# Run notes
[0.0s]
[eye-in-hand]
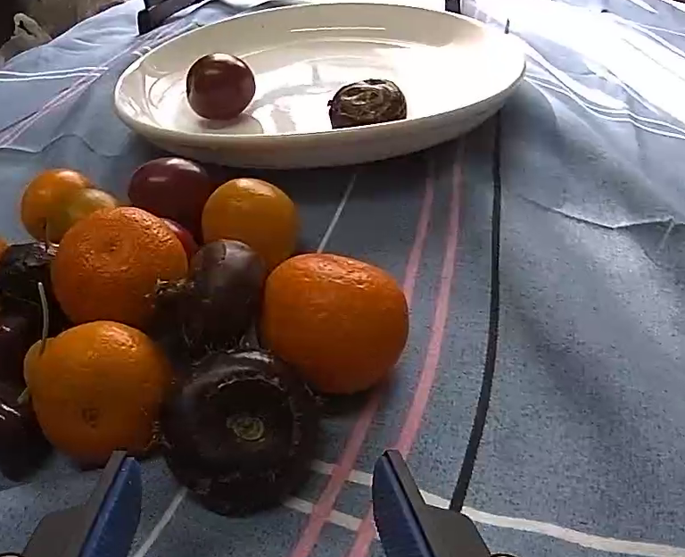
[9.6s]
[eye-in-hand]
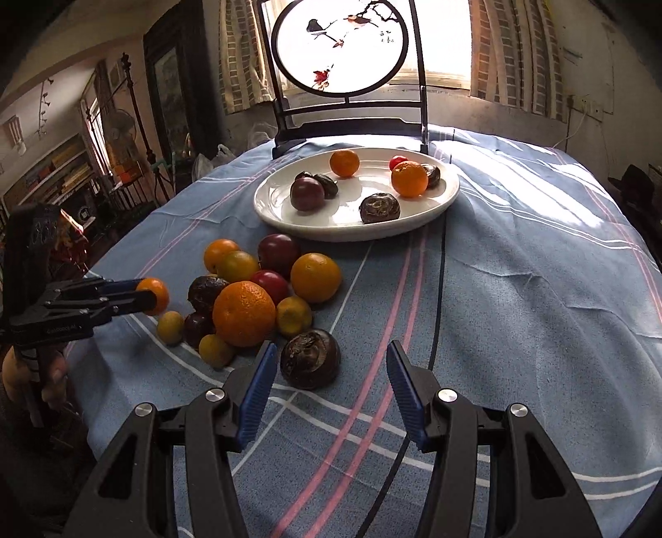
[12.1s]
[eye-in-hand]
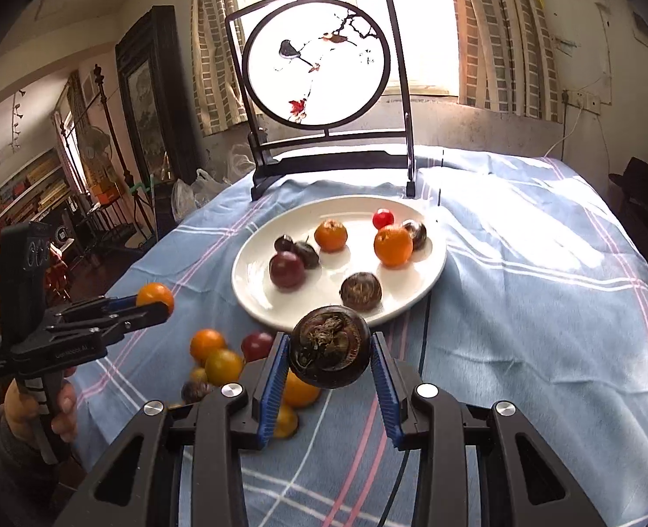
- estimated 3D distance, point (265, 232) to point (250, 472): 309 millimeters
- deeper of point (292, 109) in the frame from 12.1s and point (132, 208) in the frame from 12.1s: point (132, 208) in the frame from 12.1s
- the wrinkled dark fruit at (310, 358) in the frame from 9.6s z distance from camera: 142 millimeters
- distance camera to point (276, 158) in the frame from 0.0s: 245 millimeters
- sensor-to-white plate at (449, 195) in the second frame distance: 244 millimeters
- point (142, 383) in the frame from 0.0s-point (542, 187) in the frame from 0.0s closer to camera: point (142, 383) in the frame from 0.0s
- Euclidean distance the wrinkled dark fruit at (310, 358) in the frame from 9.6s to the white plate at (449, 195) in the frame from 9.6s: 221 millimeters
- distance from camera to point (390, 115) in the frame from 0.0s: 270 millimeters
